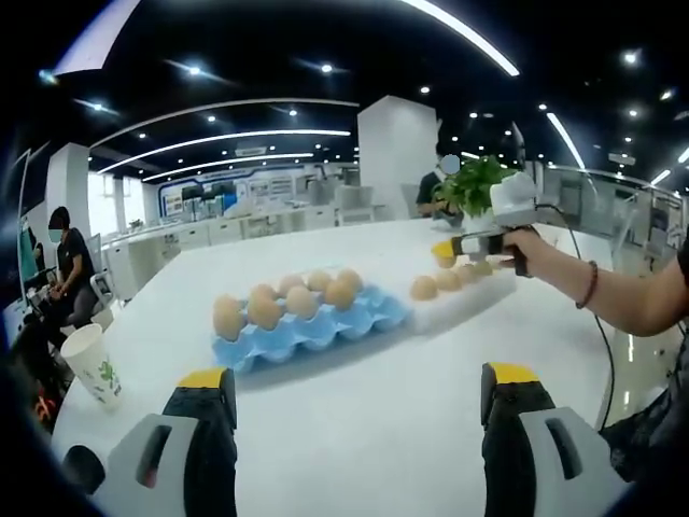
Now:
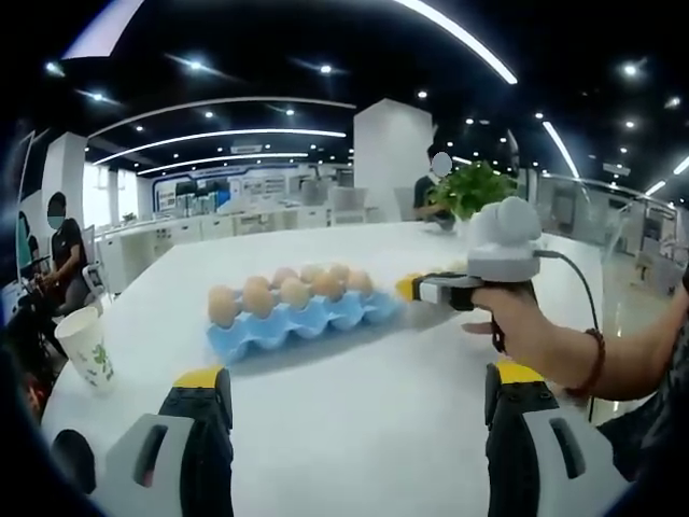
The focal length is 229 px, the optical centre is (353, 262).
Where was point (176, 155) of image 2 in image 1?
[180, 160]
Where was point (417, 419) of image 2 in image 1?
[428, 433]
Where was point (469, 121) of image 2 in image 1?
[473, 115]
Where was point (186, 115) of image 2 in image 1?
[188, 120]
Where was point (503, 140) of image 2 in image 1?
[508, 133]
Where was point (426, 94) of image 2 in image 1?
[429, 89]
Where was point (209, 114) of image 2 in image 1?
[211, 118]
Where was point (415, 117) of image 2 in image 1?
[418, 113]
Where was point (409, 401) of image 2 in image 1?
[420, 414]
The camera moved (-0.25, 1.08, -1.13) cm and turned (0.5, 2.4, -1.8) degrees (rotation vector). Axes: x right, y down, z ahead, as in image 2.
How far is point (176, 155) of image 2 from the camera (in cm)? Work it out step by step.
In image 1: (180, 160)
Lens distortion: too large to triangulate
Depth by eye: about 421.6 cm
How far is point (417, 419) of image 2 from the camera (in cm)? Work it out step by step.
In image 1: (428, 433)
Lens distortion: too large to triangulate
Depth by eye: about 15.1 cm
